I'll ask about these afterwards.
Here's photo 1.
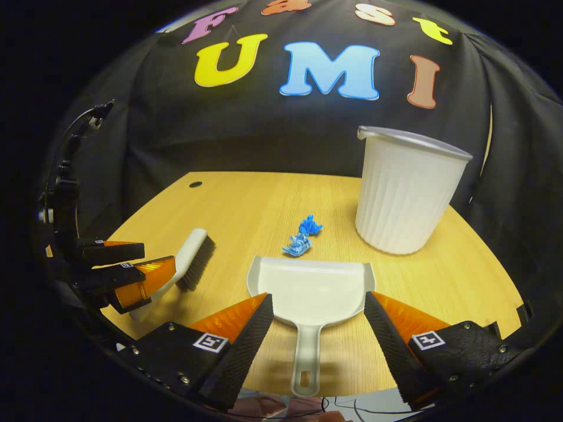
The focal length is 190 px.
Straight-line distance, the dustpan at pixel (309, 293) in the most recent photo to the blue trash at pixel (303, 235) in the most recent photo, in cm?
13.0 centimeters

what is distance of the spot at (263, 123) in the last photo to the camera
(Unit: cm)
63.9 centimeters

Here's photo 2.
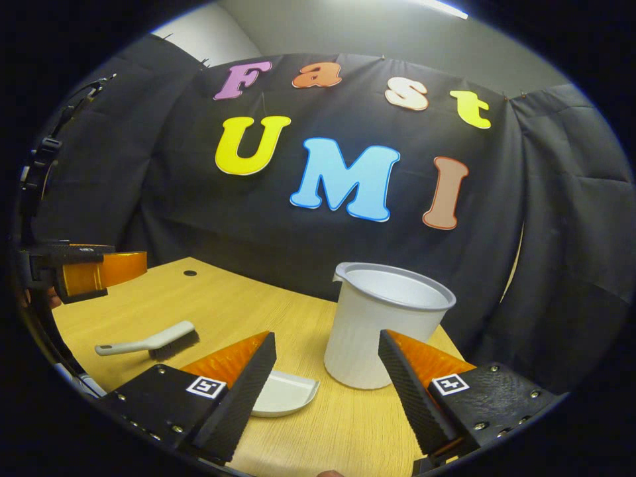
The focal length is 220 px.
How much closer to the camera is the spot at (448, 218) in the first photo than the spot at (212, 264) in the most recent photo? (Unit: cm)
39.0 centimeters

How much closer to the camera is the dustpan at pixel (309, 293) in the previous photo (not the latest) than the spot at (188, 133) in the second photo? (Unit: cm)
44.8 centimeters

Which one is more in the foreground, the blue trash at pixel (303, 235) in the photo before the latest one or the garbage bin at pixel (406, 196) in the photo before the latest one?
The garbage bin

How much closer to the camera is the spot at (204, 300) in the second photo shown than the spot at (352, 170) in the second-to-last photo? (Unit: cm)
16.7 centimeters

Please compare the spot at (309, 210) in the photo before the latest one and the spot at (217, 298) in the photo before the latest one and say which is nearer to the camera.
The spot at (217, 298) in the photo before the latest one

